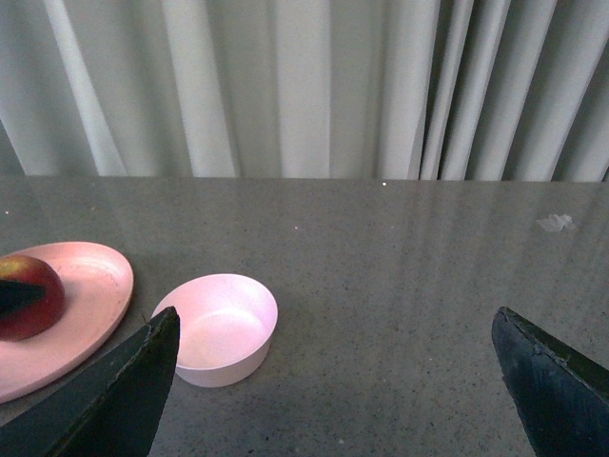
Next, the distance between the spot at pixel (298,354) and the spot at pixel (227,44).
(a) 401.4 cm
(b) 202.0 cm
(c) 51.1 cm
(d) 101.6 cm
(c)
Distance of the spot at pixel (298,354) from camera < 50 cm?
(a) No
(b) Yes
(b)
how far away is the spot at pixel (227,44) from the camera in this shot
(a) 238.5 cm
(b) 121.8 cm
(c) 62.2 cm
(c)
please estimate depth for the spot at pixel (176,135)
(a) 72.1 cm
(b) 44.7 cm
(a)
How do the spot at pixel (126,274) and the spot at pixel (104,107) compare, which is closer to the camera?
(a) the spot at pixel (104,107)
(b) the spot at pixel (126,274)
(b)
